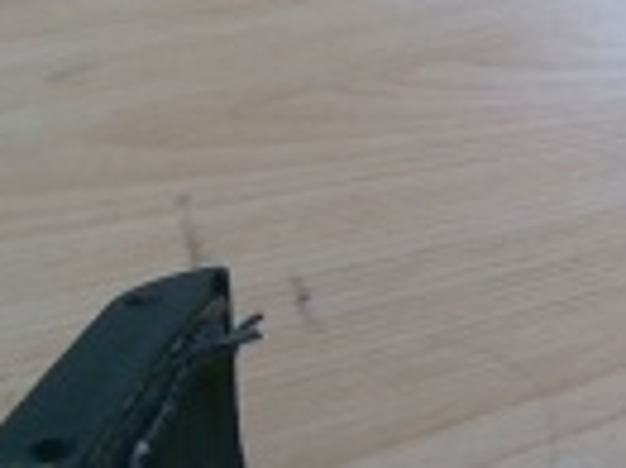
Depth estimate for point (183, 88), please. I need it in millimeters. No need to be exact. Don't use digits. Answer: two hundred eighty millimetres
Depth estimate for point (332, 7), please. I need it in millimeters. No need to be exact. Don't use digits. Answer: two hundred ninety-nine millimetres
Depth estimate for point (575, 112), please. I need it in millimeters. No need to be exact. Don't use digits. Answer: two hundred sixty-five millimetres
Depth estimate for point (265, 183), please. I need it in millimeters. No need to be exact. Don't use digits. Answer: two hundred fifty-five millimetres
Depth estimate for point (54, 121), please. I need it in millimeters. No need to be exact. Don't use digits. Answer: two hundred seventy-four millimetres
